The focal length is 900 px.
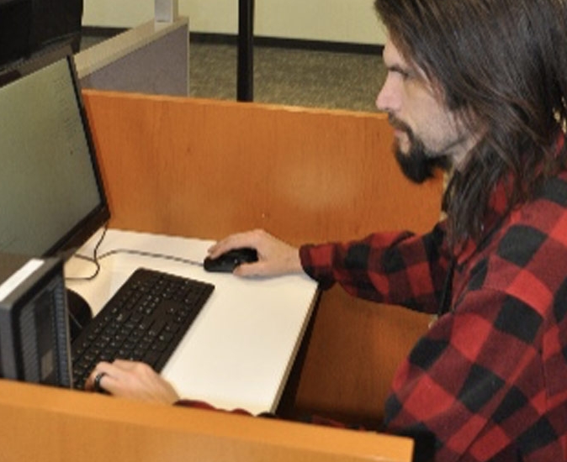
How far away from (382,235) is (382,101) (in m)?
0.40

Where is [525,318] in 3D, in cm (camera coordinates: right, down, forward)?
(25, 9, 94)

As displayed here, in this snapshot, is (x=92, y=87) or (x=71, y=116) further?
(x=92, y=87)

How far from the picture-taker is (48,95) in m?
1.42

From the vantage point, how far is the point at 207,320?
144cm

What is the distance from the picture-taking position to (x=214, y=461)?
0.71 m

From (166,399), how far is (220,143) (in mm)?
730

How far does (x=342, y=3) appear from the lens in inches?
177

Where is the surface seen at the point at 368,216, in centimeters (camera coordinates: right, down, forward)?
(16, -3, 169)

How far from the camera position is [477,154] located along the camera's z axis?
3.56 feet

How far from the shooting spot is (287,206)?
5.60 feet

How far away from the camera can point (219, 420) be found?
0.71 m

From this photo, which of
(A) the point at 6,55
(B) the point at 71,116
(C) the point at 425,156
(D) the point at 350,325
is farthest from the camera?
(A) the point at 6,55

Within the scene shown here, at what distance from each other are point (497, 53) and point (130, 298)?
2.36ft

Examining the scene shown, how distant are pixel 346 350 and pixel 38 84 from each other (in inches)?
32.7

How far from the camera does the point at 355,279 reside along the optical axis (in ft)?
5.04

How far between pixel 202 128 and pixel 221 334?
18.1 inches

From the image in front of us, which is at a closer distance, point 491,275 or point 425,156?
point 491,275

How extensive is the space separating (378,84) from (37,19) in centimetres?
275

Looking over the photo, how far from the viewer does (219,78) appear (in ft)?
16.2

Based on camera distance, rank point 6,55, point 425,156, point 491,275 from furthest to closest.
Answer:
1. point 6,55
2. point 425,156
3. point 491,275

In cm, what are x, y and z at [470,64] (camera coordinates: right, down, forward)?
(22, -19, 104)
